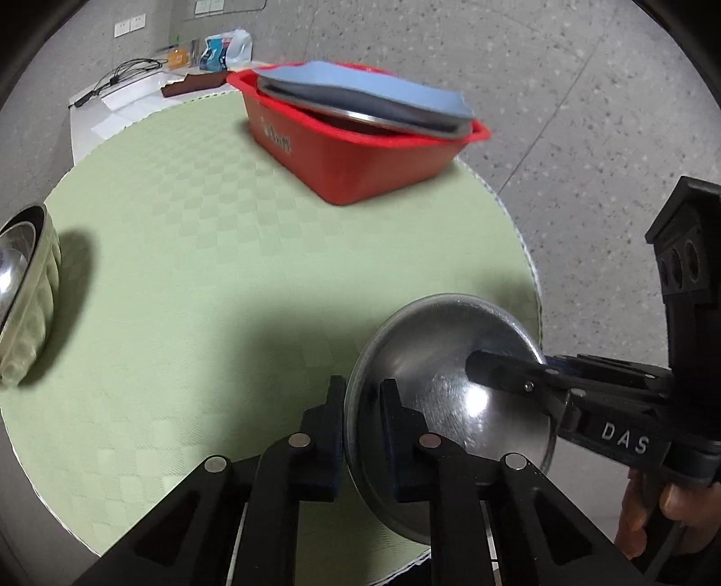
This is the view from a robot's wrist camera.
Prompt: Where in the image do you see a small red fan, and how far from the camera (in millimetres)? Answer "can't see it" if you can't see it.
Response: can't see it

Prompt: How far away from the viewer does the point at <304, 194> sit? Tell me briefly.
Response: Close to 234 millimeters.

